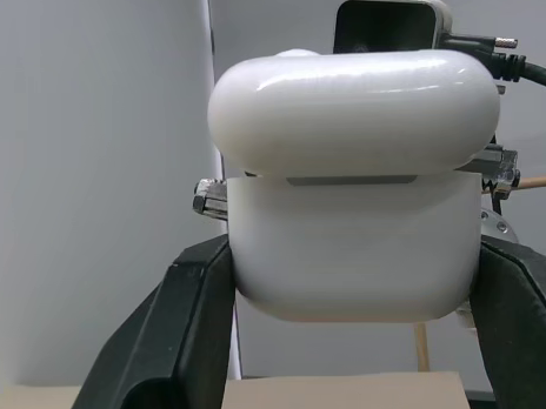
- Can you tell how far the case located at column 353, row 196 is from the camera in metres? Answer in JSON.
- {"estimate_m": 0.086}
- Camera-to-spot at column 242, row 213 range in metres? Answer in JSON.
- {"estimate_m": 0.091}
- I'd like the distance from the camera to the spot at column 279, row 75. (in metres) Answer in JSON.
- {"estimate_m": 0.075}
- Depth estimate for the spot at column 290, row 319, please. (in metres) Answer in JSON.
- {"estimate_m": 0.094}
